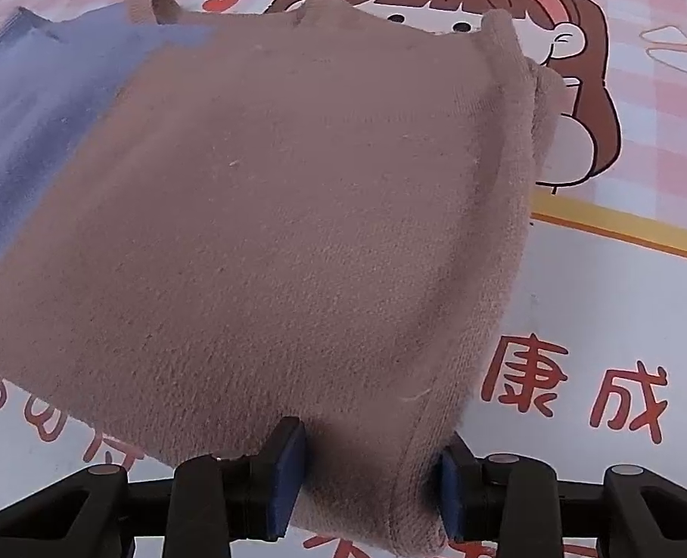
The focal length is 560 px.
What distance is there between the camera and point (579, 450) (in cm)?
15.9

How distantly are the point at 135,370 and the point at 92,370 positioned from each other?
0.053 ft

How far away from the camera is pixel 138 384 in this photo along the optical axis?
0.157m

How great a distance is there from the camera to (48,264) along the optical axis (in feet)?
0.604

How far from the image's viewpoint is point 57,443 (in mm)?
179

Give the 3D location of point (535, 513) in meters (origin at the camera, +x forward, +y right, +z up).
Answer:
(0.073, 0.028, -0.034)

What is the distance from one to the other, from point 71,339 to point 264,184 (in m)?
0.082

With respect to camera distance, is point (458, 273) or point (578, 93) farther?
point (578, 93)

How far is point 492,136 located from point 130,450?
0.155m

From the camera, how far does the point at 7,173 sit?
211 mm

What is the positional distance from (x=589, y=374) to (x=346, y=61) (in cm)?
15.1

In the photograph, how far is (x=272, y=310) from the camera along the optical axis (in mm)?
160

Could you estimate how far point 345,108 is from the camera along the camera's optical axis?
0.661 ft

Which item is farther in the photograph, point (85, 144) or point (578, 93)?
point (578, 93)

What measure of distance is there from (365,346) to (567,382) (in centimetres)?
7.3

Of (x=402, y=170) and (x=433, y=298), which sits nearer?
(x=433, y=298)

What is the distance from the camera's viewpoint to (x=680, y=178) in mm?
208

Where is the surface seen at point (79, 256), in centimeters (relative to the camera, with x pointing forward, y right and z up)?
(18.3, -9.2, 0.8)

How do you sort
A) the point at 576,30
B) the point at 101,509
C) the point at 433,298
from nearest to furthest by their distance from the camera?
the point at 101,509, the point at 433,298, the point at 576,30

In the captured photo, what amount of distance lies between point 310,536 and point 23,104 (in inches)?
9.24

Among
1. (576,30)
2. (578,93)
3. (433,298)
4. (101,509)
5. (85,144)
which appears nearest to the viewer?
(101,509)

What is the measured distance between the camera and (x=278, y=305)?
0.160 m

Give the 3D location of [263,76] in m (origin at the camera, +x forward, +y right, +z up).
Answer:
(0.219, -0.033, 0.083)
